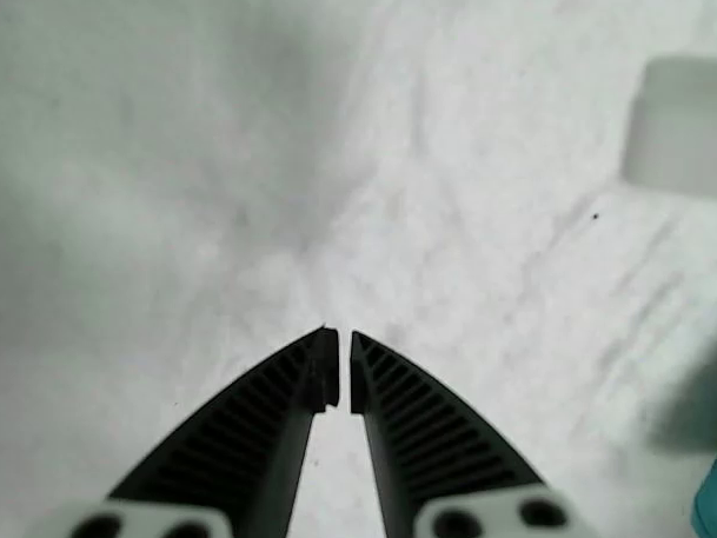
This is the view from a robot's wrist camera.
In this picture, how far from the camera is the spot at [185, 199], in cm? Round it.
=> 13cm
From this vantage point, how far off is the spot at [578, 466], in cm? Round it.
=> 19cm
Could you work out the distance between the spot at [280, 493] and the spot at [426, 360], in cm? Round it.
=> 7cm
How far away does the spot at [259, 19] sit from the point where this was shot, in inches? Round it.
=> 4in
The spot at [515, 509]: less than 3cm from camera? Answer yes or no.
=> no
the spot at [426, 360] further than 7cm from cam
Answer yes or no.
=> yes
